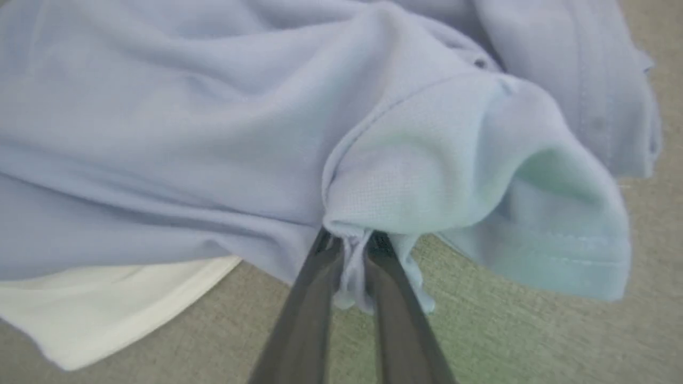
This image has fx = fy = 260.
[request] Distance of the surface at (x=47, y=175) from the lens? Use cm.
[reply] 11.4 centimetres
[request] Distance of the surface at (x=64, y=32) from the lens? Use cm.
[reply] 12.9 centimetres
[request] Distance of the surface at (x=58, y=81) from the lens? Use cm.
[reply] 12.6 centimetres
[request] Distance of the surface at (x=72, y=67) from the lens? Use cm.
[reply] 12.7 centimetres
